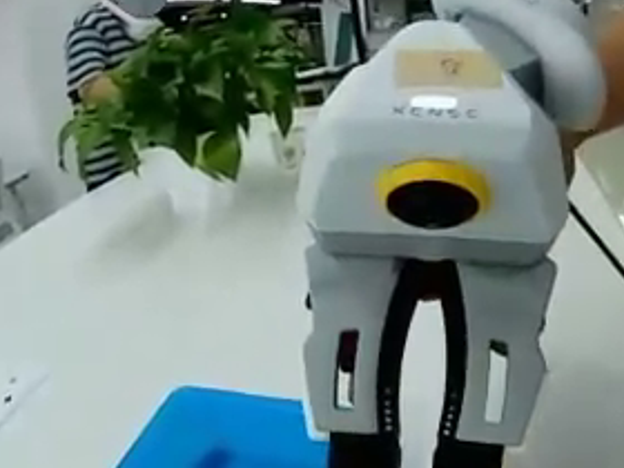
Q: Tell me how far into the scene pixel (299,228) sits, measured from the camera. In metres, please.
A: 0.618
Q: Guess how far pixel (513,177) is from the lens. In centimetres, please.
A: 10.2
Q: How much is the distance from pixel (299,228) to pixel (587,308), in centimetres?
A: 37.1
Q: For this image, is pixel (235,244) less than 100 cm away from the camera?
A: Yes
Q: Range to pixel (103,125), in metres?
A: 0.636
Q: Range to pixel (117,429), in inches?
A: 12.4
